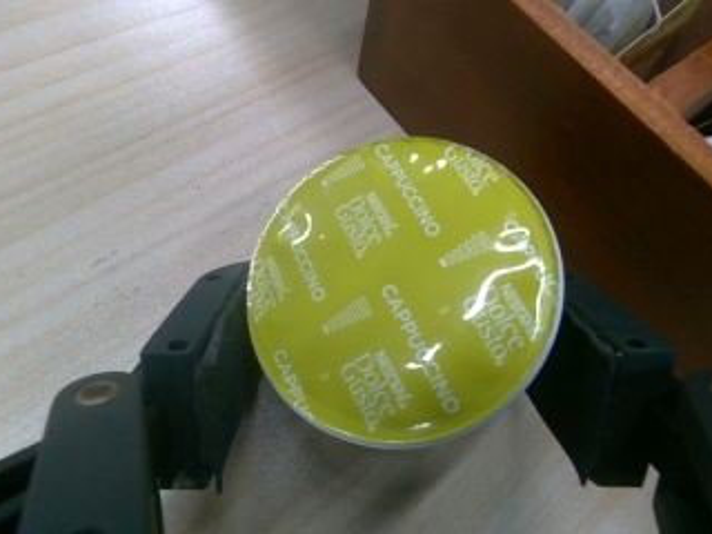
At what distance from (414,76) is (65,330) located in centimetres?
10.1

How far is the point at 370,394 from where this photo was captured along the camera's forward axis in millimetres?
67

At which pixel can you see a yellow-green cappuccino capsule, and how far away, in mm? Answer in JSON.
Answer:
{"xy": [406, 290], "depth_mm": 69}

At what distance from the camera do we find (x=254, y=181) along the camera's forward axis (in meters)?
0.124

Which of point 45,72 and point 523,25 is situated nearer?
point 523,25

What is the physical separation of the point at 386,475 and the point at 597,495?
47 millimetres

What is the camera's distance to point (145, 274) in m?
0.110

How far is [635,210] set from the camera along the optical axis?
0.296 feet

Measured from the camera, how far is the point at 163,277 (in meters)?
0.111

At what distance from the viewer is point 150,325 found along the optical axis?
0.106 m

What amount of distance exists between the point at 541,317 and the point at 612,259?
4.6cm

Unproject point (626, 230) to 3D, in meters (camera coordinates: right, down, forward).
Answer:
(0.052, -0.007, 0.094)

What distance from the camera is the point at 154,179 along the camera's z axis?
0.120 metres

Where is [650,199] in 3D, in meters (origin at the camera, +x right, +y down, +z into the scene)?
(0.052, -0.012, 0.086)

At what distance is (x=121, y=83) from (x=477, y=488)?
0.135 metres

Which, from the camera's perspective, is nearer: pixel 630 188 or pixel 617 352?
pixel 617 352

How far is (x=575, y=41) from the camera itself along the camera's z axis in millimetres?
85

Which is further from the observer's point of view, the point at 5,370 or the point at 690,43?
the point at 690,43
